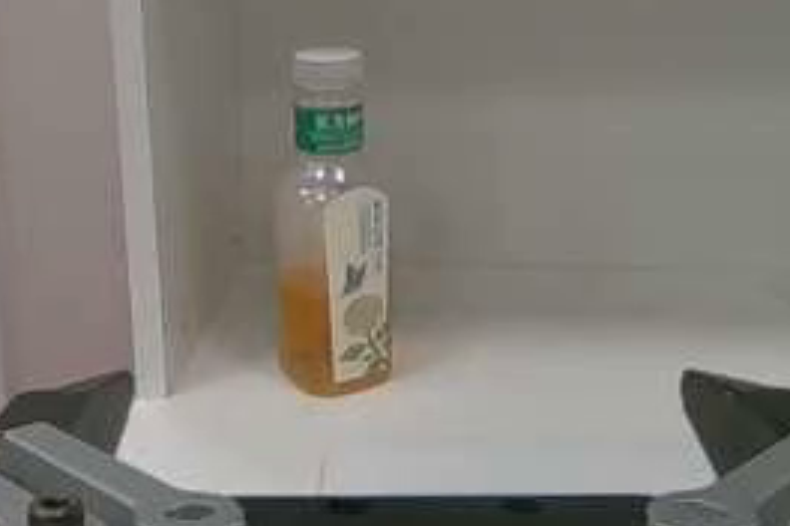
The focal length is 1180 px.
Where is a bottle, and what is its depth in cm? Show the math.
Location: (333, 219)
Opposite edges: (327, 48), (335, 392)
Span in pixels = sqrt((335 - 327)**2 + (392 - 48)**2) = 344 px
Physical span ~ 20.3 cm
Distance = focal length * physical span / span in pixels = 1180 * 20.3 / 344 = 69.6 cm
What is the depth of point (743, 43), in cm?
85.0
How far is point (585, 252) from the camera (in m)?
0.901
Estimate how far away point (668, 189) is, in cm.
88.2
